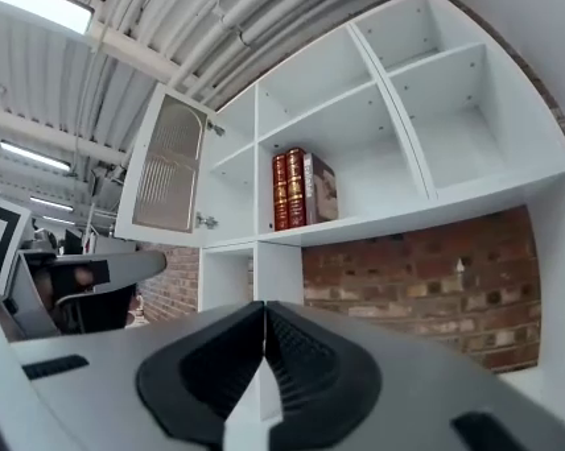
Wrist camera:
Find the real distance, not the image one, between the door @ 166,164 and the spot at 82,140. Around 122.4 inches, point to point.
Tell me if the door @ 166,164 is beyond 40 inches from the camera. True or false? false
Between the spot at 181,311 and the spot at 132,267, what's closest to the camera? The spot at 132,267 is closer to the camera.
Tell which is farther away: the spot at 357,226 or the spot at 262,65. The more distant is the spot at 262,65.
How much distance separates the camera from the spot at 82,140? Maybe 78.4 inches.
Identify whichever of the spot at 82,263 and the spot at 362,272 lies farther from the camera. The spot at 362,272 is deeper.
How far are the spot at 262,65 and the spot at 82,263 from each other? roughly 62.9 inches
